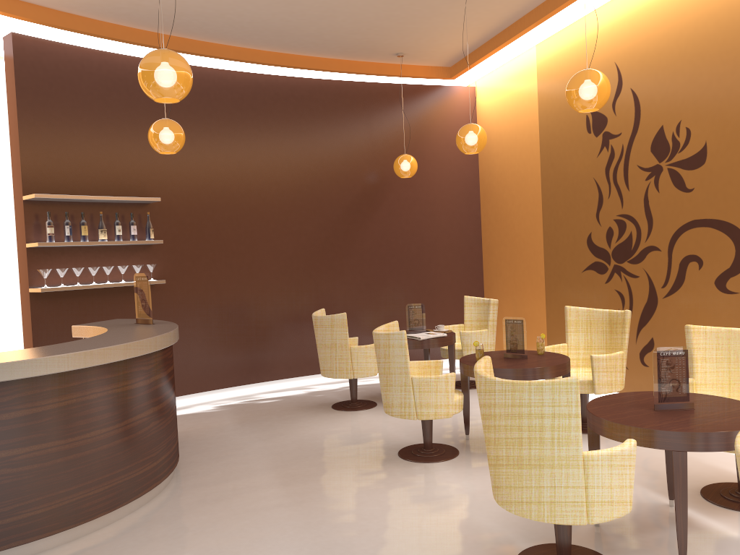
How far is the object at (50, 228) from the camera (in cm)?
606.1
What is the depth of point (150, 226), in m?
6.750
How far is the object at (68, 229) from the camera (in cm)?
619.3
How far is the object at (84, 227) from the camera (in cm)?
631.2
